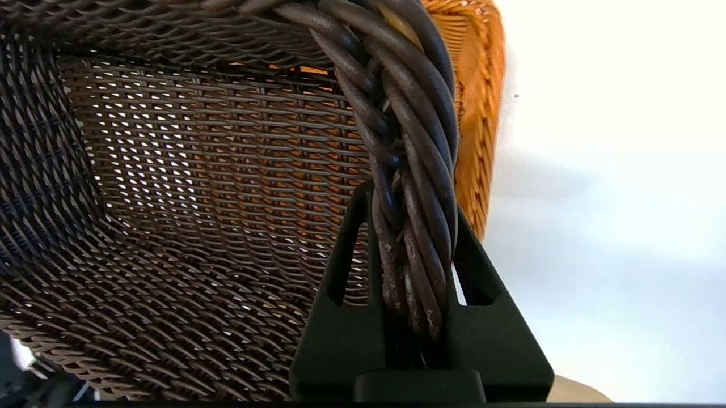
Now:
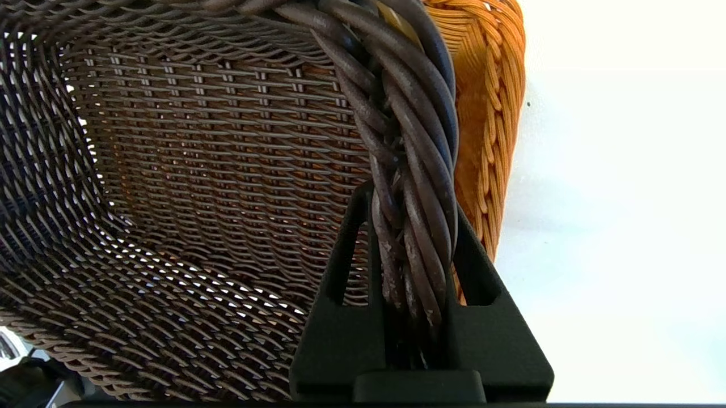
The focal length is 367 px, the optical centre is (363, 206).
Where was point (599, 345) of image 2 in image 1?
[587, 312]
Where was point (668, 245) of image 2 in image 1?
[635, 216]
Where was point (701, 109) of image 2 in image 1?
[647, 104]
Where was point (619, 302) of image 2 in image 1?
[600, 270]
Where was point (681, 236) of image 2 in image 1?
[644, 208]
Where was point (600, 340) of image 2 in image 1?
[587, 307]
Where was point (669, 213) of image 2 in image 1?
[633, 189]
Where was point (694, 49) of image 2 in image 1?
[635, 60]
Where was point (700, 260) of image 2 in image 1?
[662, 228]
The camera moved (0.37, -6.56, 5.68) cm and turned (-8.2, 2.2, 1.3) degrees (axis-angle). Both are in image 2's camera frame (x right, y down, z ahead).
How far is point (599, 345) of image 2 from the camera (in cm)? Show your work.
Same point in image 1: (587, 312)
Lens distortion: small
Without the rotation = (587, 312) rotated by (8.2, -2.2, -1.3) degrees = (564, 251)
Disparity in y = 251 − 345 = -94 px
Pixels from centre = 251 − 206 = 45 px
Depth = (focal length × move down − pixels from centre × move ahead) ÷ disparity = (367 × (-6.56) − 45 × 5.68) ÷ (-94) = (-2407.52 − 255.6) ÷ (-94) = -2663.12 ÷ (-94) = 28.3 cm
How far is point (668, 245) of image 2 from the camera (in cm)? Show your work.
Same point in image 1: (635, 216)
Lens distortion: small
Without the rotation = (635, 216) rotated by (8.2, -2.2, -1.3) degrees = (615, 158)
Disparity in y = 158 − 245 = -87 px
Pixels from centre = 158 − 206 = -48 px
Depth = (focal length × move down − pixels from centre × move ahead) ÷ disparity = (367 × (-6.56) − (-48) × 5.68) ÷ (-87) = (-2407.52 − (-272.64)) ÷ (-87) = -2134.88 ÷ (-87) = 24.5 cm
